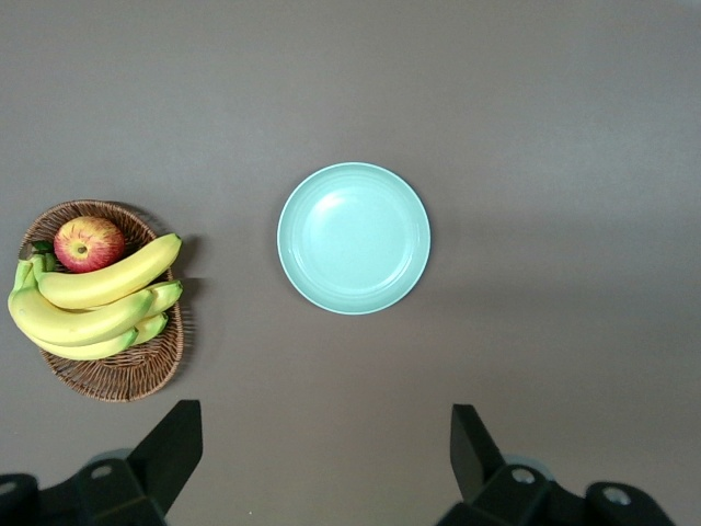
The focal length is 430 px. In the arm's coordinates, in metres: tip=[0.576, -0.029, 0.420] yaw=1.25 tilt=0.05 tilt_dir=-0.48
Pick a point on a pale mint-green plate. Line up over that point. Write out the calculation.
Pale mint-green plate: at (354, 232)
Going straight down, the gripper lands at: (349, 270)
Offset right in the image ~ 0.008 m
Offset up in the image ~ 0.050 m
Image right, in the arm's axes = (cos(yaw), sin(yaw)) = (cos(1.25), sin(1.25)) = (0.315, 0.949)
Image up, in the arm's axes = (-sin(yaw), cos(yaw)) = (-0.949, 0.315)
Move = offset right * image right + offset up * image up = 0.008 * (0.315, 0.949) + 0.050 * (-0.949, 0.315) = (-0.045, 0.023) m
New position = tip + move = (0.576, -0.029) + (-0.045, 0.023) = (0.531, -0.006) m
Distance to move = sqrt((-0.045)**2 + 0.023**2) = 0.051 m
Lined up before the move (within 0.02 m)? 0.051 >= 0.02, so no
